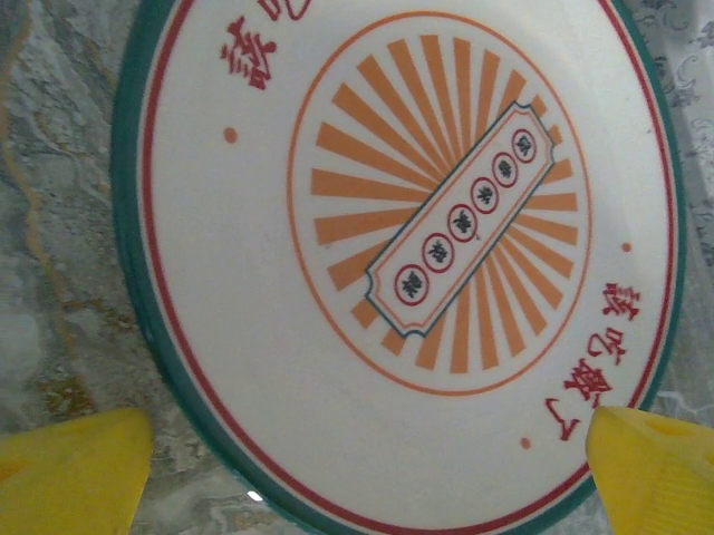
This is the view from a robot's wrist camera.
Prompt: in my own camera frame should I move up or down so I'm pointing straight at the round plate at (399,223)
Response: Up from the camera's view.

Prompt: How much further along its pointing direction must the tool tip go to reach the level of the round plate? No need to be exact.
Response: 6 centimetres in the pointing direction.

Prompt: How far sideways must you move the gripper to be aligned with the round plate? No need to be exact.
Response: Roughly 1 centimetre right.

